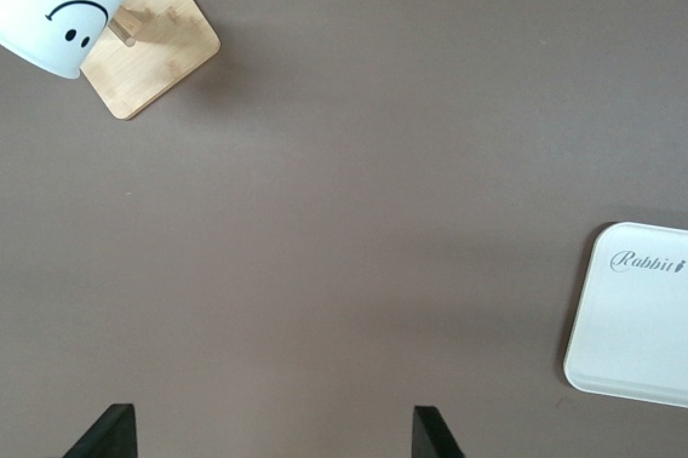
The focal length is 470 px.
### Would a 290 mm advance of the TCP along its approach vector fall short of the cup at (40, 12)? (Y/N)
N

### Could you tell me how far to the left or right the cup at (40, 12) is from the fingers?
161 mm left

